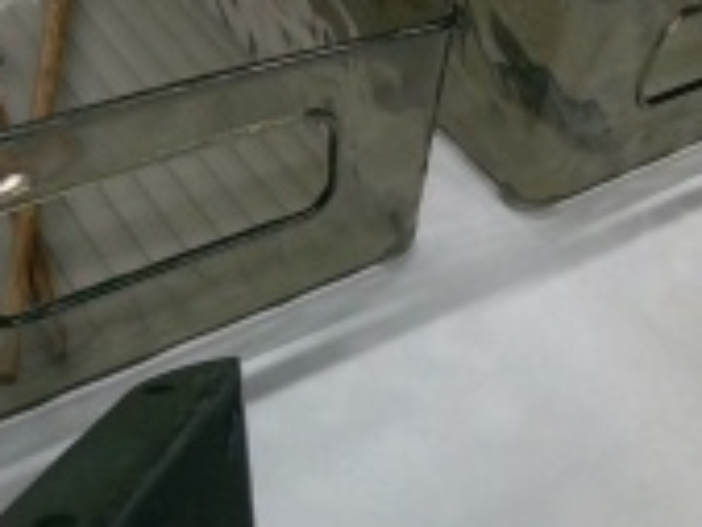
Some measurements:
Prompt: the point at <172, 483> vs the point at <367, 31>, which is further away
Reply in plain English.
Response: Of the two, the point at <172, 483> and the point at <367, 31>, the farther is the point at <367, 31>.

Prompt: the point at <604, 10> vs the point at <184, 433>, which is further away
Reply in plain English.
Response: Of the two, the point at <604, 10> and the point at <184, 433>, the farther is the point at <604, 10>.

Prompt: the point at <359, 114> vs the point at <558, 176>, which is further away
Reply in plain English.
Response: Of the two, the point at <359, 114> and the point at <558, 176>, the farther is the point at <558, 176>.

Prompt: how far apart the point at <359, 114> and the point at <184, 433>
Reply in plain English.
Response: distance from the point at <359, 114> to the point at <184, 433> is roughly 5.5 inches

